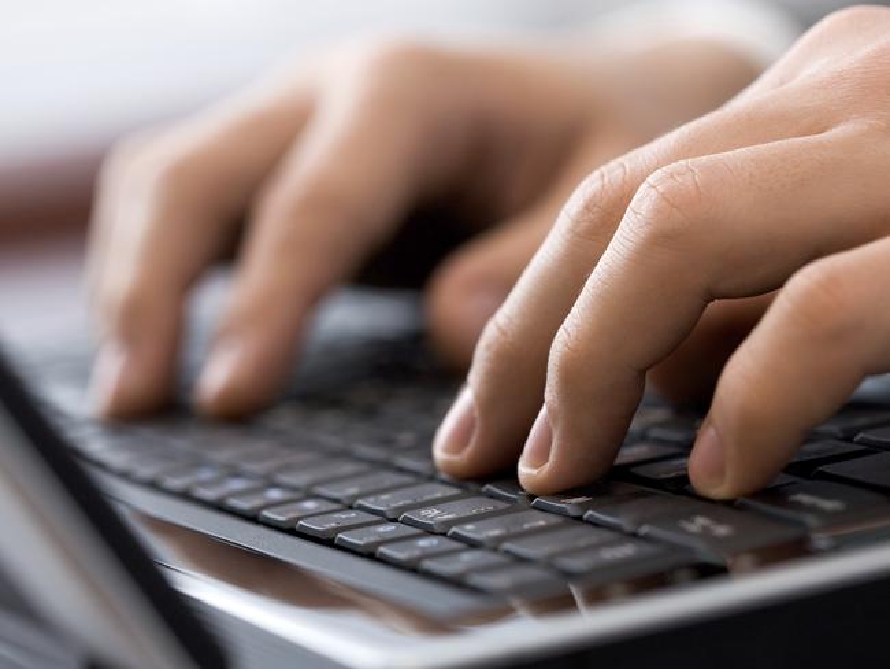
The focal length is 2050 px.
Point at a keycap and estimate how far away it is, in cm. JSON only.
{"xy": [723, 532], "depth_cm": 33.8}
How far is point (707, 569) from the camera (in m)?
0.326
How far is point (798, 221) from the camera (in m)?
0.368
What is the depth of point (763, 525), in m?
0.338
